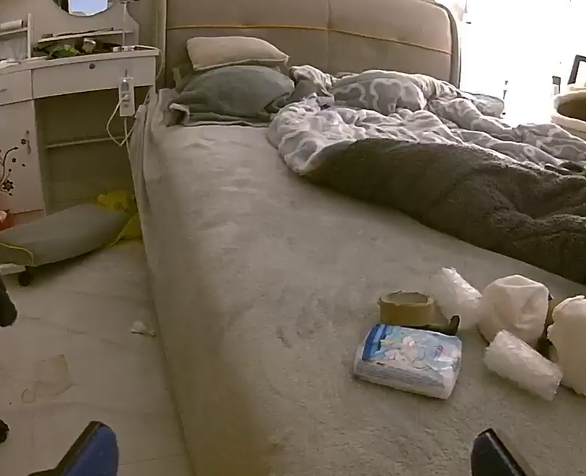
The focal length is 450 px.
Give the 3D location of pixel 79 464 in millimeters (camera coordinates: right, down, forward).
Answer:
(-45, 46, 76)

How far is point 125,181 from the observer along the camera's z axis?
1.757m

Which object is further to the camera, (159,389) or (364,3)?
(364,3)

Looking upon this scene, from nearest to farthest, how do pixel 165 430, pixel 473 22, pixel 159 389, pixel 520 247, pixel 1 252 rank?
pixel 520 247, pixel 165 430, pixel 159 389, pixel 1 252, pixel 473 22

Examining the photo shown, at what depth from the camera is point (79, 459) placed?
77mm

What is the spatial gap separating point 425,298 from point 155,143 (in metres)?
1.025

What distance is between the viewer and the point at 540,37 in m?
2.116

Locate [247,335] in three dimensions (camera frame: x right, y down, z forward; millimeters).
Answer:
(-39, 83, 372)

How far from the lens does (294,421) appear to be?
0.277m

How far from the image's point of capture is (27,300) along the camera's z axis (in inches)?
43.35

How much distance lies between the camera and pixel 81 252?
132.1 cm

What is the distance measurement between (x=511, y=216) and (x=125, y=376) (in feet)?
2.621

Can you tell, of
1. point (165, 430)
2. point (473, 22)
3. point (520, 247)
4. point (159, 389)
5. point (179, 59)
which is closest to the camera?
point (520, 247)

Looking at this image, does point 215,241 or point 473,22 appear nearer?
point 215,241

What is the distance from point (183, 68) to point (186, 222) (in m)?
1.150

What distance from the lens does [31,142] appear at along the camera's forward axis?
143.5 cm

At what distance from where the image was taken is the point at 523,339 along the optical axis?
1.050 ft

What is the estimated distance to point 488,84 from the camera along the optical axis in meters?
2.288

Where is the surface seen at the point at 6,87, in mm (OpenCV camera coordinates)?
(-1028, -589, 1306)

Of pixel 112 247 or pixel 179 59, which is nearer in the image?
pixel 112 247

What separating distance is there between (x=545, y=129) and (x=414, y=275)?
1.189 meters

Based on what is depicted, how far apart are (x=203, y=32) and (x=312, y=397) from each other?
1.691 m

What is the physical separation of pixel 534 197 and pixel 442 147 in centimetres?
15.2
